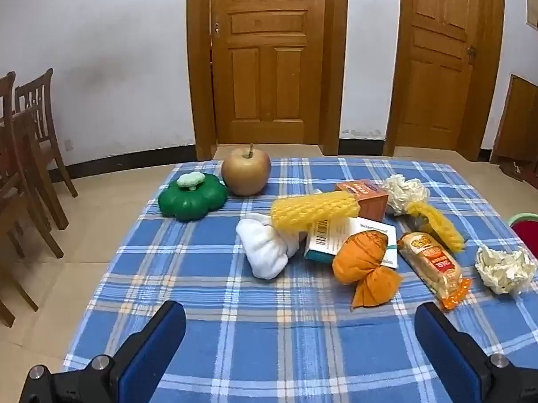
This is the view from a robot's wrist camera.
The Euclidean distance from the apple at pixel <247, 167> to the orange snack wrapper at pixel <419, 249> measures 23.0 cm.
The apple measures 6.9 cm across.
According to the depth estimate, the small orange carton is 29.3 cm from the camera.
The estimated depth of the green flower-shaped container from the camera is 31.2 cm.
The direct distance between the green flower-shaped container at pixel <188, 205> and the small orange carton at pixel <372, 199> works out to 21.7 cm.
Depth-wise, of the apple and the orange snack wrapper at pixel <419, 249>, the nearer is the orange snack wrapper.
